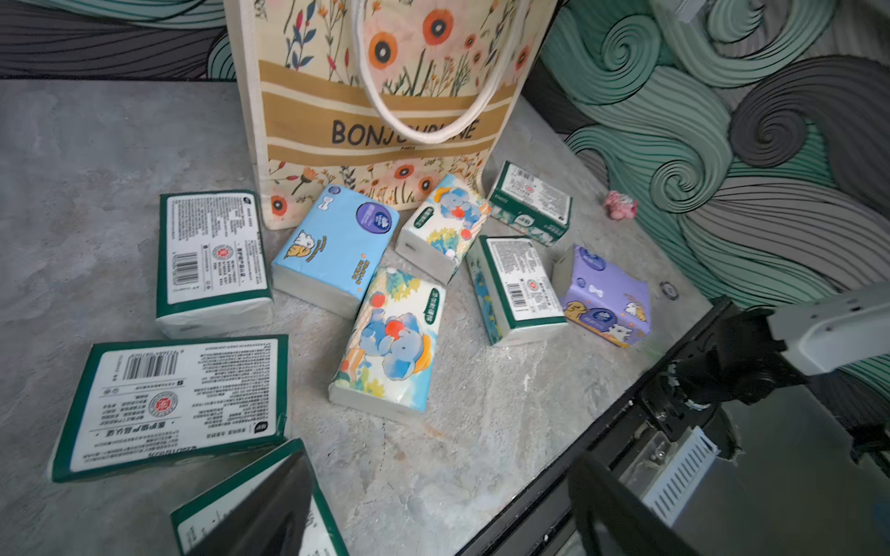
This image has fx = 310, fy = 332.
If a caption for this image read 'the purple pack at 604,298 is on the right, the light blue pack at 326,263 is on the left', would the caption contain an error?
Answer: no
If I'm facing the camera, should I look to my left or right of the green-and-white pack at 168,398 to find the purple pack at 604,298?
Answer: left
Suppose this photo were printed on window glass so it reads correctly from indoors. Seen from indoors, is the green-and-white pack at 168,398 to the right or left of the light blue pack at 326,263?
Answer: left
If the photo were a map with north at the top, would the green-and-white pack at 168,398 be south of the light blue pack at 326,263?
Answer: yes
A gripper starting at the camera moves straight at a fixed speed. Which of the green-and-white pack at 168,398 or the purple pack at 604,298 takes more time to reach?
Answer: the purple pack
